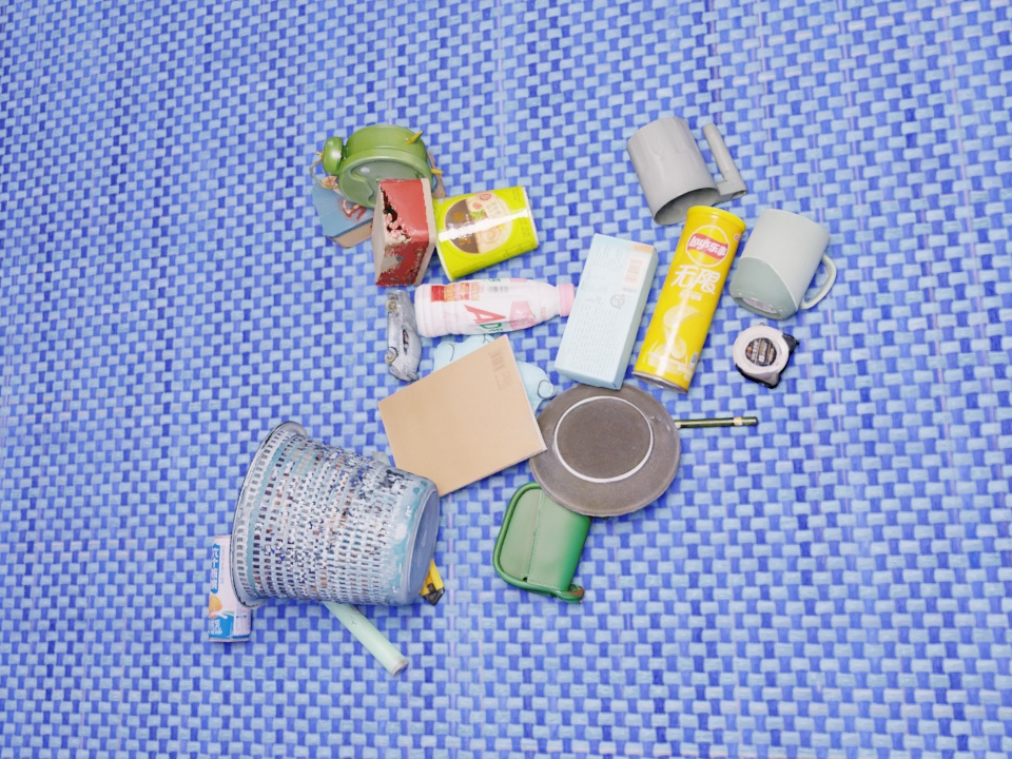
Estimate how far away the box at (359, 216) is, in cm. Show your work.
Edge pixels: (312, 199), (445, 193)
Real span parallel to the image plane: about 17.8 cm
Span in the image = sqrt((445 - 312)^2 + (199 - 193)^2) = 133 px
Focal length: about 970 px
Distance from the camera = focal length * real span / span in the image = 970 * 17.8 / 133 = 129.8 cm
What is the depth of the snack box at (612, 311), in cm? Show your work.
Edge pixels: (626, 239), (583, 383)
Real span parallel to the image plane: about 17.8 cm
Span in the image = sqrt((626 - 583)^2 + (383 - 239)^2) = 150 px
Distance from the camera = focal length * real span / span in the image = 970 * 17.8 / 150 = 115.1 cm
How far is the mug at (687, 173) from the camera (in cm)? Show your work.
Edge pixels: (642, 127), (684, 221)
Real span parallel to the image plane: about 12.5 cm
Span in the image = sqrt((684 - 642)^2 + (221 - 127)^2) = 103 px
Distance from the camera = focal length * real span / span in the image = 970 * 12.5 / 103 = 117.7 cm
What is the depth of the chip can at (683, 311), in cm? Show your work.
Edge pixels: (722, 210), (659, 385)
Real span parallel to the image plane: about 22.0 cm
Span in the image = sqrt((722 - 659)^2 + (385 - 210)^2) = 186 px
Distance from the camera = focal length * real span / span in the image = 970 * 22.0 / 186 = 114.7 cm
